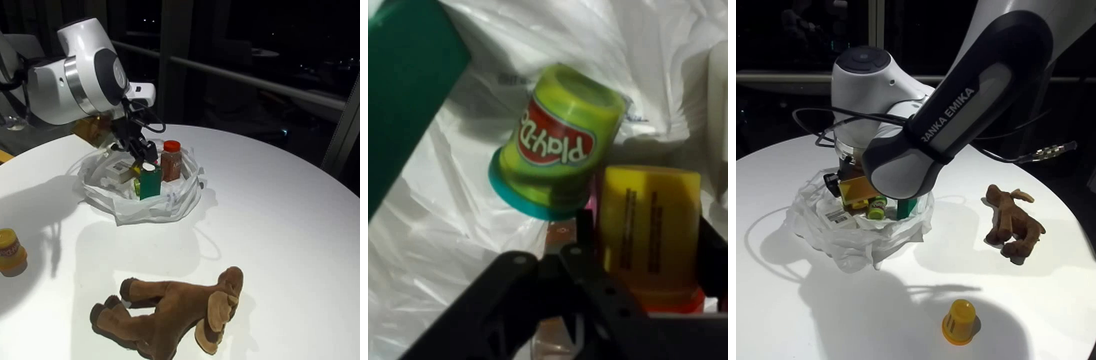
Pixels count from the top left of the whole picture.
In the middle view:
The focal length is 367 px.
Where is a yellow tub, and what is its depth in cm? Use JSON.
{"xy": [650, 210], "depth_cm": 13.9}
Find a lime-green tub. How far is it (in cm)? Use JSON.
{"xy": [562, 140], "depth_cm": 14.4}
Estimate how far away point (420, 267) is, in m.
0.24
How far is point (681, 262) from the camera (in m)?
0.14
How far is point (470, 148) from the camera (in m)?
0.20
